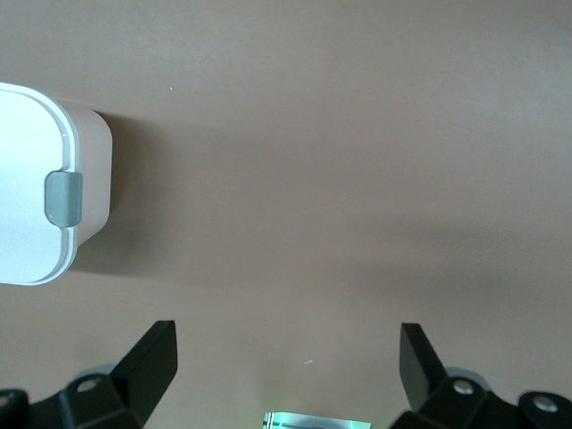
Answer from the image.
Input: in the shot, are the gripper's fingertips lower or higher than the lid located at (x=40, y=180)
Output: The gripper's fingertips are lower in the shot.
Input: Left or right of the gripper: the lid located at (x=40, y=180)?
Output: That's left.
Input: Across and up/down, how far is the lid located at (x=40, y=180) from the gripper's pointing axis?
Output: It's 30.1 centimeters to the left and 4.4 centimeters up.
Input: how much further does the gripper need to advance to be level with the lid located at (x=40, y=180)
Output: Still 27.5 centimeters.
